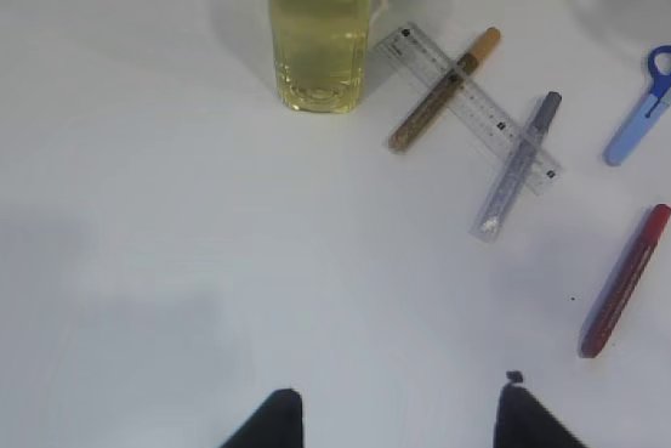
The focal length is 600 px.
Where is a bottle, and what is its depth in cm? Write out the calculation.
Location: (319, 35)
Edges: (274, 56), (364, 56)
Size in pixels = 364 - 274 = 90 px
Real size ≈ 5.7 cm
Depth = focal length * real size / size in pixels = 600 * 5.7 / 90 = 38.0 cm
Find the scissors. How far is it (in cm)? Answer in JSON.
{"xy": [670, 88], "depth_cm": 47.0}
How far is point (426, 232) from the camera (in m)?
0.42
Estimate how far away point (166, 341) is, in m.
0.38
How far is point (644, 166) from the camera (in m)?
0.45
